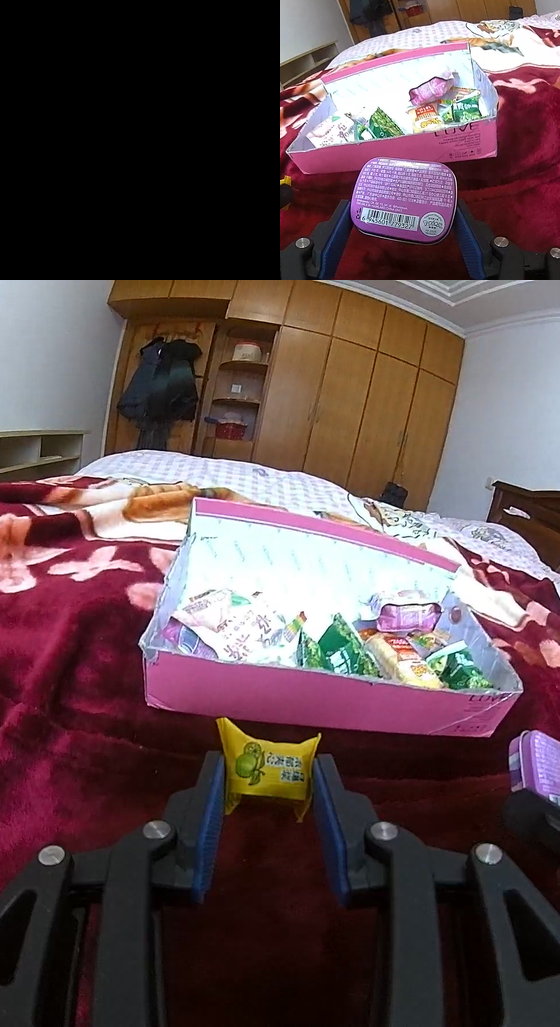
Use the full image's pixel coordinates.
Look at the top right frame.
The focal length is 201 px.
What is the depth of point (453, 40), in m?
0.675
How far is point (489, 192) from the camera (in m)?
0.178
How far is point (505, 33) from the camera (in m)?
0.664
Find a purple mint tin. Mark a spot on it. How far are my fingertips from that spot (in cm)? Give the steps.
Where the fingertips would meet: pixel (404, 206), depth ≈ 12.9 cm
Purple mint tin: pixel (404, 198), depth ≈ 10.3 cm
Forward = object depth - fingertip depth = 10.3 - 12.9 = -2.6 cm
Right of the fingertips ≈ 0.0 cm
Down from the fingertips ≈ -1.2 cm
Distance = √(forward² + right² + down²) = √((-2.6)² + 0.0² + (-1.2)²) = 2.9 cm
